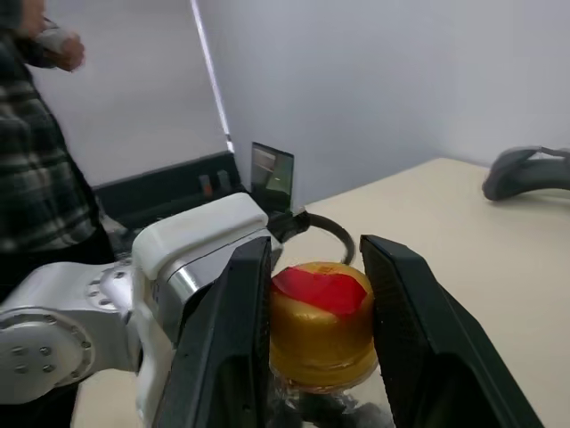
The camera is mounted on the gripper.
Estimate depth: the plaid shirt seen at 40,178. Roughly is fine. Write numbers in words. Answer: six hundred seventy-nine millimetres
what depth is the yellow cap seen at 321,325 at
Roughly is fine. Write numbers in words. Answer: eighty-three millimetres
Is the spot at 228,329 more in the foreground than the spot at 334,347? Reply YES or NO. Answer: YES
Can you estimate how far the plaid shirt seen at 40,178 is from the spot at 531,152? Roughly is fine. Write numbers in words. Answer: eight hundred thirty-two millimetres
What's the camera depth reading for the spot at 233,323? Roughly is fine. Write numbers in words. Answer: sixty-three millimetres
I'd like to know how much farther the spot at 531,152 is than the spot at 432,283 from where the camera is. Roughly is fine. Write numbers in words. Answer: four hundred sixteen millimetres
